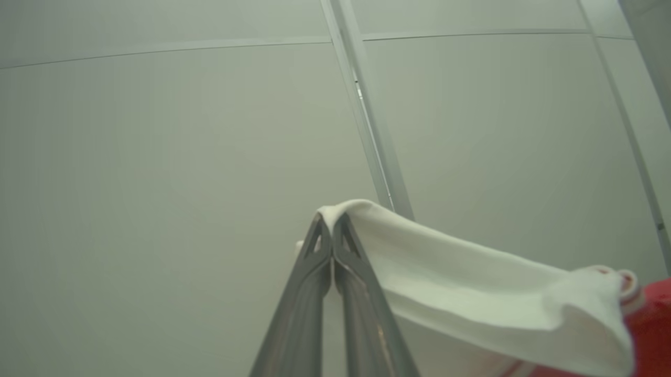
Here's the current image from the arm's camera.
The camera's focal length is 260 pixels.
<question>Check which of the spot at <226, 277> and the spot at <594, 154> is farther from the camera.</question>
<answer>spot at <594, 154></answer>
<question>the camera and the spot at <225, 140> less than 230 millimeters apart?</question>
<answer>no</answer>
<question>Give me the range from the camera to the spot at <159, 122>. [millimetres]</question>
<answer>387</answer>
<question>Please compute the straight-line distance between the spot at <159, 122> and the spot at <222, 154>. [millimetres]</question>
<answer>104</answer>
<question>Where along the depth axis is the spot at <209, 336>, counting from the camera (millimetres)?</question>
<answer>359</answer>
<question>depth of the spot at <222, 154>
[millimetres]</question>
<answer>403</answer>
